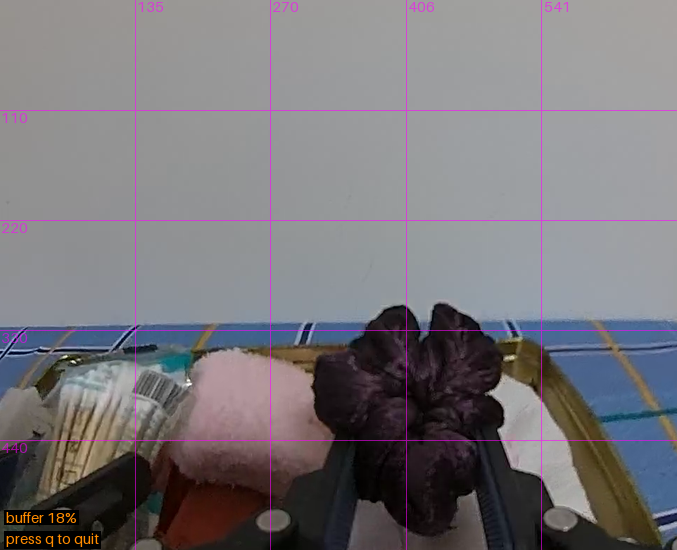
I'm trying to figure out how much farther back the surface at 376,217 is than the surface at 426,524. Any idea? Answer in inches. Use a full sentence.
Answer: Seen from the camera, the surface at 376,217 lies further off than the surface at 426,524 by about 8.6 inches.
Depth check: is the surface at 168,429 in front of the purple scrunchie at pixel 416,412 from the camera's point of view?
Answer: no
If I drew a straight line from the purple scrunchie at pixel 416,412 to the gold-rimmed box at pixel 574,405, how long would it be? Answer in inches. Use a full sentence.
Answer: From the purple scrunchie at pixel 416,412 to the gold-rimmed box at pixel 574,405 it is 4.0 inches.
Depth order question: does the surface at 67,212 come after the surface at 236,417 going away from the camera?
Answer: yes
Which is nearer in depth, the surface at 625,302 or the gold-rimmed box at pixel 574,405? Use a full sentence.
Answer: In this photo, of the surface at 625,302 and the gold-rimmed box at pixel 574,405, the one closer to the camera is the gold-rimmed box at pixel 574,405.
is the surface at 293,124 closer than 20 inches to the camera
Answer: yes
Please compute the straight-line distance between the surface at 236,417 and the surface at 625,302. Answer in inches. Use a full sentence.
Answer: The actual distance between the surface at 236,417 and the surface at 625,302 is close to 13.2 inches.
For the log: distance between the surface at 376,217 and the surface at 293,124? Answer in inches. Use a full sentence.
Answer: As the crow flies, the surface at 376,217 to the surface at 293,124 is 3.6 inches.
